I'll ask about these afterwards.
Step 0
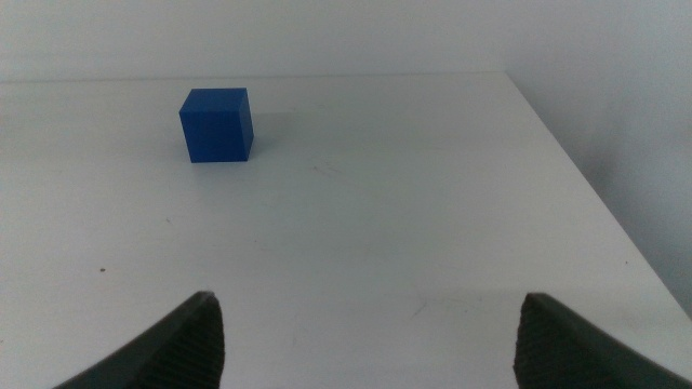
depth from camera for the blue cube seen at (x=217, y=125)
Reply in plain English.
The depth at the blue cube seen at (x=217, y=125) is 432 millimeters.

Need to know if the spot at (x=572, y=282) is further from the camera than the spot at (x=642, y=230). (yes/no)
No.

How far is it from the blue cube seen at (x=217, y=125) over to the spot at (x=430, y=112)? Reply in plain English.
distance from the blue cube seen at (x=217, y=125) to the spot at (x=430, y=112) is roughly 236 millimeters

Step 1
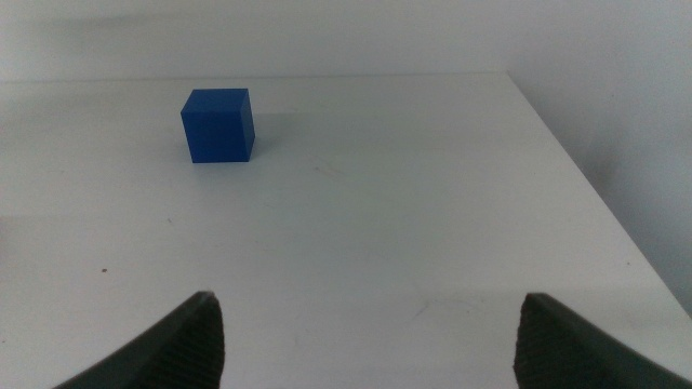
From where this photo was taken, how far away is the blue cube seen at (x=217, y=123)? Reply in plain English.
The blue cube seen at (x=217, y=123) lies at roughly 432 millimeters from the camera.

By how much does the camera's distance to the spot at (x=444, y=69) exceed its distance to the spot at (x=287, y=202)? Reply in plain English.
The range offset of the spot at (x=444, y=69) beyond the spot at (x=287, y=202) is 224 millimeters.

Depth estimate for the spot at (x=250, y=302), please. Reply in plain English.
The camera sees the spot at (x=250, y=302) at a depth of 318 millimeters.

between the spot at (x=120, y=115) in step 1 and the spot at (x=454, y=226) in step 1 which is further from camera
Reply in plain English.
Given the spot at (x=120, y=115) in step 1 and the spot at (x=454, y=226) in step 1, the farther one from the lens is the spot at (x=120, y=115) in step 1.

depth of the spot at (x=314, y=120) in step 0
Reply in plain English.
From the lens, the spot at (x=314, y=120) in step 0 is about 530 millimeters away.

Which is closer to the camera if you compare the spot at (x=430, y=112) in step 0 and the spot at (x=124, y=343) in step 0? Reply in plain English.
The spot at (x=430, y=112) in step 0 and the spot at (x=124, y=343) in step 0 differ in depth, and the closer of them is the spot at (x=124, y=343) in step 0.

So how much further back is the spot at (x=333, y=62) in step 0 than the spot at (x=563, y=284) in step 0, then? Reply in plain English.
The spot at (x=333, y=62) in step 0 is more remote from the camera than the spot at (x=563, y=284) in step 0 by 298 millimeters.

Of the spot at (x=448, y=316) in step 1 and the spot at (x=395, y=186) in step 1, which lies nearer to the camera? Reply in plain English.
Of the spot at (x=448, y=316) in step 1 and the spot at (x=395, y=186) in step 1, the lower depth value goes to the spot at (x=448, y=316) in step 1.

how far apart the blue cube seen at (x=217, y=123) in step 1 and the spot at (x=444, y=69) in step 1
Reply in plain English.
Between the blue cube seen at (x=217, y=123) in step 1 and the spot at (x=444, y=69) in step 1, the distance is 327 millimeters.

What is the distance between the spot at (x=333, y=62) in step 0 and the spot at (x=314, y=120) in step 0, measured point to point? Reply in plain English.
The Euclidean distance from the spot at (x=333, y=62) in step 0 to the spot at (x=314, y=120) in step 0 measures 129 millimeters.

